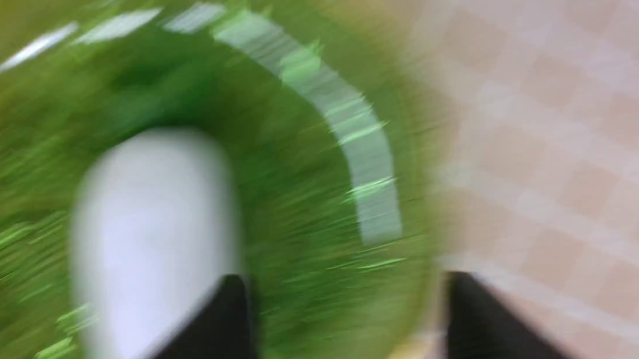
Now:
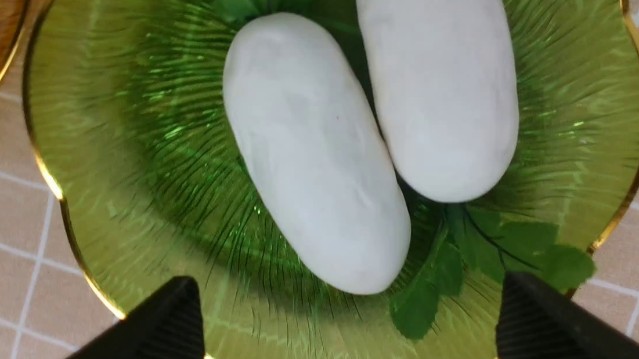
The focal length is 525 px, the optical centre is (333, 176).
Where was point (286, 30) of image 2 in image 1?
[136, 157]
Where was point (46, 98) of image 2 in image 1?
out of view
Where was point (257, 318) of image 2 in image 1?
out of view
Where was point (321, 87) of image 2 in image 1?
[165, 216]
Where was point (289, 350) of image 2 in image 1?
out of view
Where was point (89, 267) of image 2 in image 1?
out of view
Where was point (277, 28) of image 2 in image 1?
[128, 154]
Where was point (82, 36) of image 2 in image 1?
out of view
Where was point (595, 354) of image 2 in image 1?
on the gripper
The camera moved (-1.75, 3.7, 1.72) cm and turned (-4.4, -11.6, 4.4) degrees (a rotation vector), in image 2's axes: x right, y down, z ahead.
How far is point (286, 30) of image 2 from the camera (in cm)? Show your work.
Match in image 1: (136, 157)
Lens distortion: small
Without the rotation = (136, 157) rotated by (4.4, 11.6, -4.4) degrees = (247, 129)
Disparity in y = 129 - 30 = 99 px
Pixels from centre = 129 - 176 = -47 px
Depth = (focal length * move down - pixels from centre * move ahead) / disparity = (525 * 3.7 - (-47) * 1.72) / 99 = (1942.5 - (-80.84)) / 99 = 2023.34 / 99 = 20.4 cm
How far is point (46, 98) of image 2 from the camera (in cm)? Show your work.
Match in image 1: out of view, so can't triangulate
Depth by eye ≈ 22.6 cm
